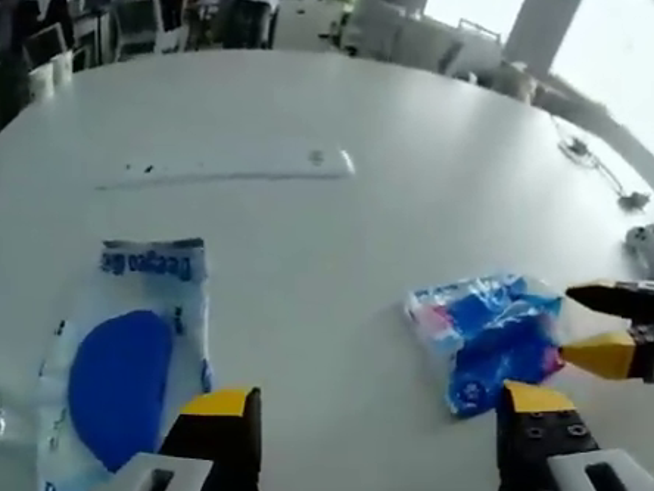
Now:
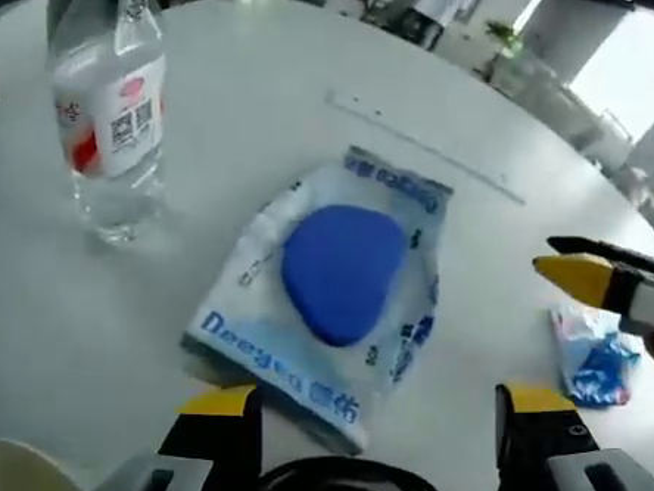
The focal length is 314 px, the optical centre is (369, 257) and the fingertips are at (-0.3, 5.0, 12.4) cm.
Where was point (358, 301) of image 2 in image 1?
[135, 423]
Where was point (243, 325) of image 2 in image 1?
[67, 484]
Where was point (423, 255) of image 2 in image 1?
[191, 337]
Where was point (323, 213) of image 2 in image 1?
[88, 342]
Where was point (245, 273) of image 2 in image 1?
[51, 438]
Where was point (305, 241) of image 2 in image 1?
[81, 382]
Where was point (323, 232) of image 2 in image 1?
[93, 363]
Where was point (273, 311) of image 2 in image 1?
[80, 462]
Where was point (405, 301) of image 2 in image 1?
[182, 401]
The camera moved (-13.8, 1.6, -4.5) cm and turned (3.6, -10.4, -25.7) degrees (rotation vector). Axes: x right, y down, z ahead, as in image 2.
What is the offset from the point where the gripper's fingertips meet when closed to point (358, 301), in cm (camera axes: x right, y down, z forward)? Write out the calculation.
In image 1: (135, 423)
Lens distortion: too large to triangulate
Depth ≈ 18.5 cm
Right of the camera = (x - centre x) · depth / focal length = (358 - 369) · 18.5 / 314 = -0.6 cm
Down from the camera = (y - centre y) · depth / focal length = (301 - 257) · 18.5 / 314 = 2.6 cm
Offset = (right, down, depth) - fingertips = (-0.6, 2.6, 18.5) - (-0.3, 5.0, 12.4) = (-0.3, -2.4, 6.1) cm
Between the fingers? no
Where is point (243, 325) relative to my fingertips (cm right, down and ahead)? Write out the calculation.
In image 1: (67, 484)
Lens distortion: too large to triangulate
Depth ≈ 14.9 cm
Right of the camera ≈ -6.4 cm
Down from the camera ≈ 3.5 cm
Offset = (right, down, depth) - fingertips = (-6.4, 3.5, 14.9) - (-0.3, 5.0, 12.4) = (-6.1, -1.5, 2.5) cm
Between the fingers? no
